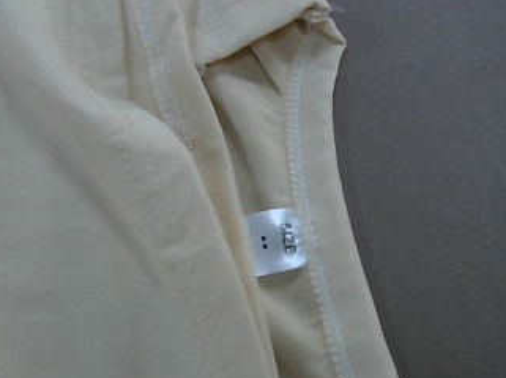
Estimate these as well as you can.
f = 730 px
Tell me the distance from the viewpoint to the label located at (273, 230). 223 millimetres
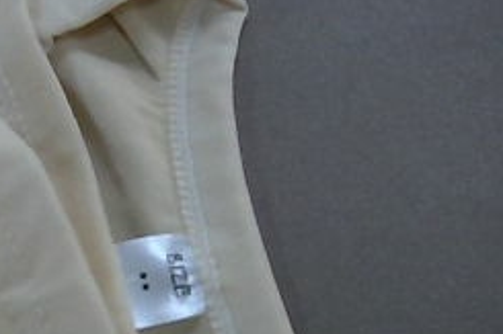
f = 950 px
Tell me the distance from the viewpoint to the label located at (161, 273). 201 millimetres
